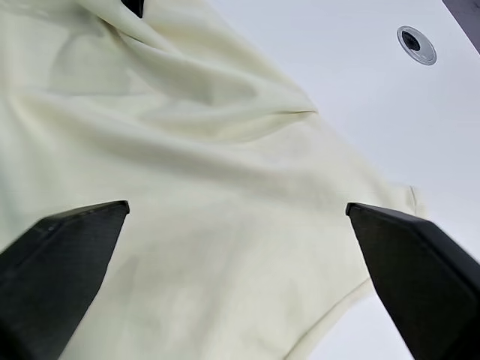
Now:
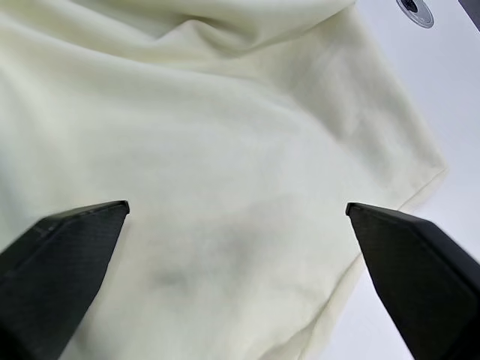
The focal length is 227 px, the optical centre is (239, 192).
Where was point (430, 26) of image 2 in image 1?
[432, 64]
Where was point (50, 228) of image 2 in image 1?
on the gripper
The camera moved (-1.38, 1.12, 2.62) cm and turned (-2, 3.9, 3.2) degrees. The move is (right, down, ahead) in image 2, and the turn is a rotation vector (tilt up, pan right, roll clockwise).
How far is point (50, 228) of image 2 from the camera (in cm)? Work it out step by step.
Match in image 1: it moves with the camera, so can't triangulate
Estimated depth ≈ 6.2 cm
